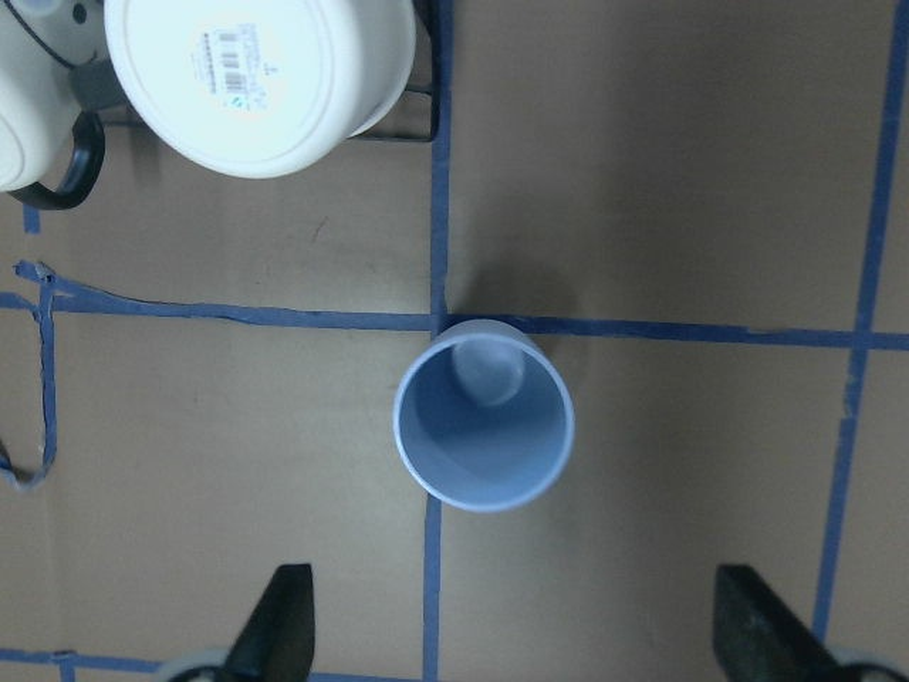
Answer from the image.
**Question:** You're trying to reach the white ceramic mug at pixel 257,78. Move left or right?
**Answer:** Hmm, left.

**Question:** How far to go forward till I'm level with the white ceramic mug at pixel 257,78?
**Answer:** 6.6 centimetres along the approach axis.

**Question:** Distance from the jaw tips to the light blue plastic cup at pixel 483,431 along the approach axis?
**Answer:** Around 20.8 centimetres forward.

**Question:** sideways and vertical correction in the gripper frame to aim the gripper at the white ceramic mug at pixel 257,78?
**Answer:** It's 7.7 centimetres left and 13.6 centimetres up in the gripper's frame.

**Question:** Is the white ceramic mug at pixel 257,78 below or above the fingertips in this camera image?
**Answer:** The white ceramic mug at pixel 257,78 appears above the fingertips in the camera image.

